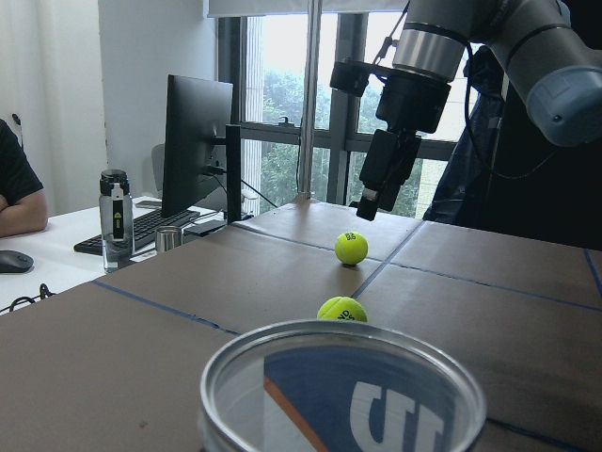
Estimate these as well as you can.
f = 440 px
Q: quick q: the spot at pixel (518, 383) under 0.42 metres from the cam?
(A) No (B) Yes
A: A
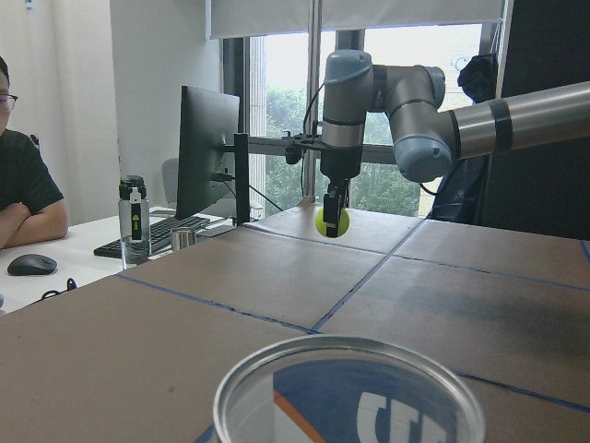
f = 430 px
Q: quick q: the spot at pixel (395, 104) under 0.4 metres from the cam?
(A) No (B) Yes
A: A
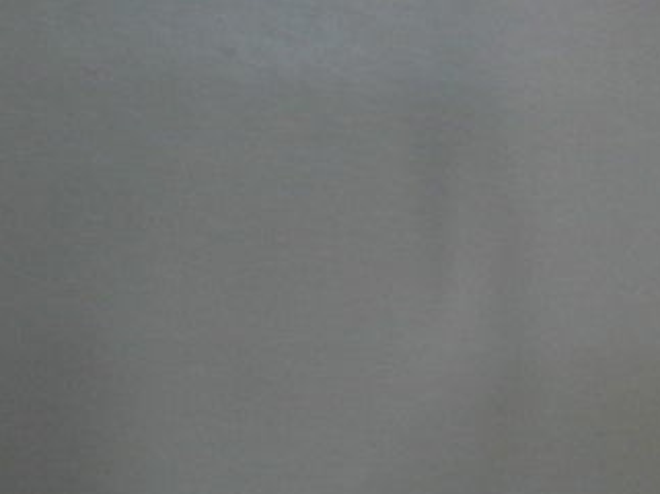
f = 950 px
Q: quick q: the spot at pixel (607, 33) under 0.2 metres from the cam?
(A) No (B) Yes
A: A
